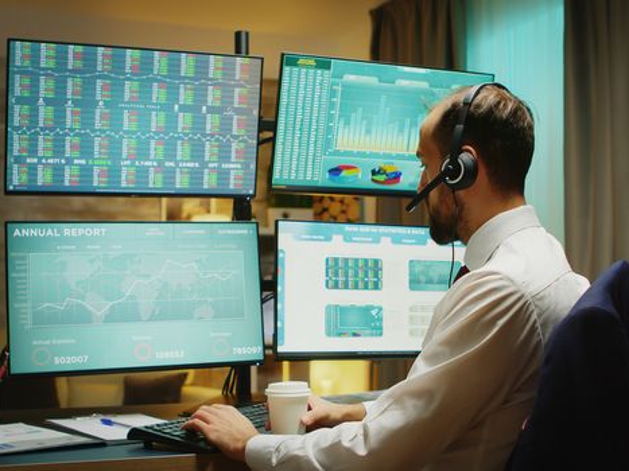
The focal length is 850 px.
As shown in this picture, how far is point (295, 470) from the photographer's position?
1331 mm

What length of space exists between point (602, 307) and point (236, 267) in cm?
114

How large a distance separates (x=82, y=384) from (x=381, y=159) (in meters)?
3.31

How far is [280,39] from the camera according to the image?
20.1 ft

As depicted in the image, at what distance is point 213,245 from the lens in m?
2.03

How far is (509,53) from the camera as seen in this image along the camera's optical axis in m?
4.13

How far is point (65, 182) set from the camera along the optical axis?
2.04m

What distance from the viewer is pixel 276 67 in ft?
20.1

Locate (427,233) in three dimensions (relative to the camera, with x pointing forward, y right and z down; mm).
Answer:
(2242, 298, -5)

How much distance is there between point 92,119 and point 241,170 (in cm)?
39

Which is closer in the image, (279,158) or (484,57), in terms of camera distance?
(279,158)

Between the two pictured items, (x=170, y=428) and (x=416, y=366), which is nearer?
(x=416, y=366)

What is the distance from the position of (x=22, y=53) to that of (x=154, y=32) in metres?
3.99

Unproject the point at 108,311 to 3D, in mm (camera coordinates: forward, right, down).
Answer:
(1919, -462, 171)

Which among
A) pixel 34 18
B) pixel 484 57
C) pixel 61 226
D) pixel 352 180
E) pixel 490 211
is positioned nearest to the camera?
pixel 490 211

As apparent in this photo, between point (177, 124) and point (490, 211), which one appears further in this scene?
point (177, 124)

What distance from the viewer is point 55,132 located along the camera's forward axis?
203 centimetres

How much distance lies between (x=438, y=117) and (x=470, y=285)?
15.9 inches

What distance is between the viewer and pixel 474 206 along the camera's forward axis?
1.50 m

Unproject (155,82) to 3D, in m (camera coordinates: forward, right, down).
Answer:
(2.09, -0.39, -0.37)

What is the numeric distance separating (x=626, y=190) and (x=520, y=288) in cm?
199

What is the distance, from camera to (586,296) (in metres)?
1.10

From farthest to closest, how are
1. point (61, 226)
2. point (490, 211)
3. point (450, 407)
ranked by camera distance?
1. point (61, 226)
2. point (490, 211)
3. point (450, 407)
